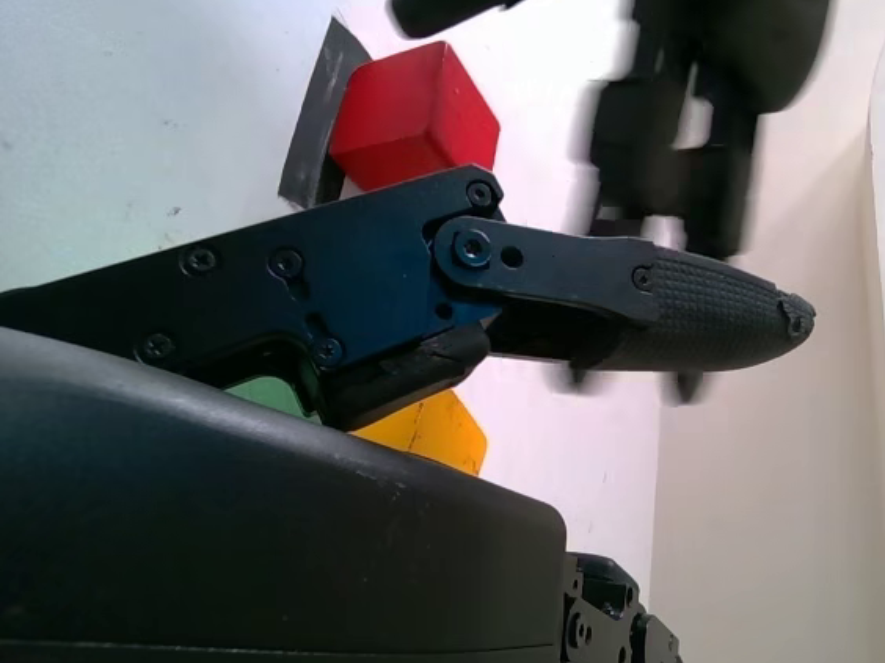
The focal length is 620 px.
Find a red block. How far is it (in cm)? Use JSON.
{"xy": [416, 118], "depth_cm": 21.9}
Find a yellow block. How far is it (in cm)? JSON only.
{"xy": [437, 428], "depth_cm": 20.6}
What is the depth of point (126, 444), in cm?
5.1
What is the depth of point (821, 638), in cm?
65.2
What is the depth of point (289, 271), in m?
0.08
